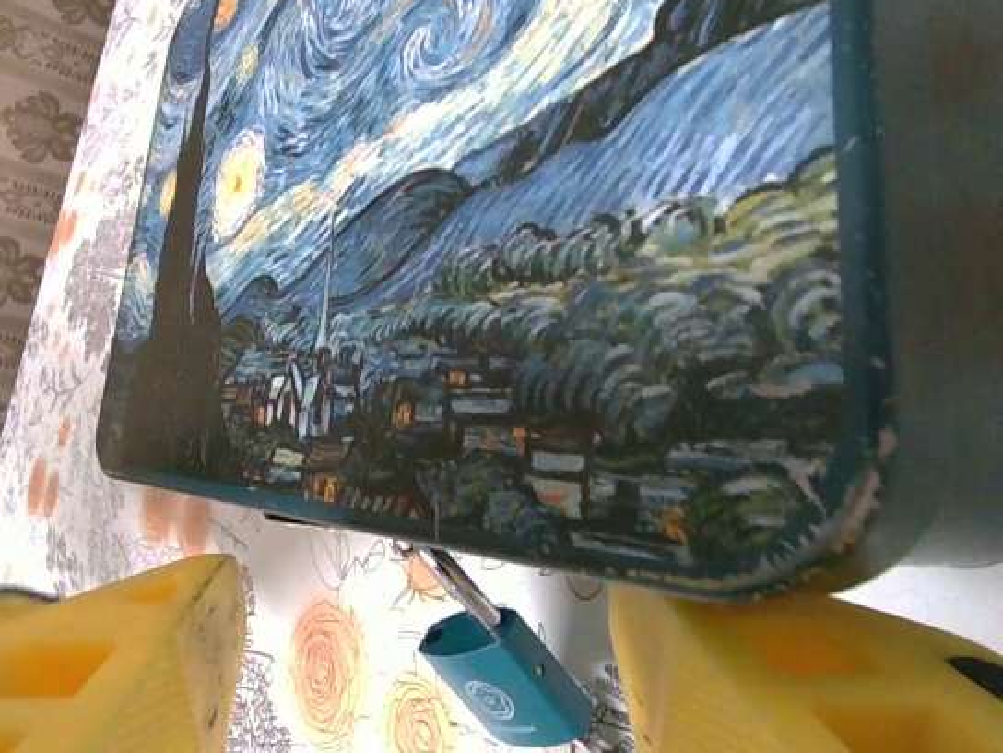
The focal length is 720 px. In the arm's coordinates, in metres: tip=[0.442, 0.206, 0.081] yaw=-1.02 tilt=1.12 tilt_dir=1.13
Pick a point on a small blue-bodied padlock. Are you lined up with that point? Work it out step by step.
Small blue-bodied padlock: at (496, 665)
Spot straight below the gripper: (427, 584)
Gap right in the image ≈ -0.023 m, ignoring height (the point only appears right of the landing spot because of the viewpoint)
Gap up in the image ≈ -0.012 m
Image right, in the arm's axes = (cos(yaw), sin(yaw)) = (cos(-1.02), sin(-1.02)) = (0.523, -0.852)
Image up, in the arm's axes = (-sin(yaw), cos(yaw)) = (0.852, 0.523)
Move = gap right × image right + gap up × image up = -0.023 × (0.523, -0.852) + (-0.012) × (0.852, 0.523) = (-0.022, 0.013) m
Goal = tip + move = (0.442, 0.206) + (-0.022, 0.013) = (0.420, 0.219) m
Distance to move = √((-0.022)² + 0.013²) = 0.026 m
Lined up (within 0.02 m)? 0.026 ≥ 0.02, so no
